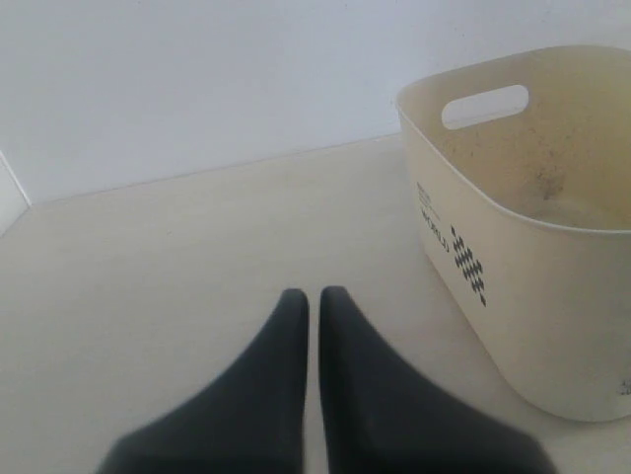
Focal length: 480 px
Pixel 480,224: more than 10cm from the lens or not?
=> yep
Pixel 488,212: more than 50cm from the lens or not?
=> nope
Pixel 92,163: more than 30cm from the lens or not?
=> yep
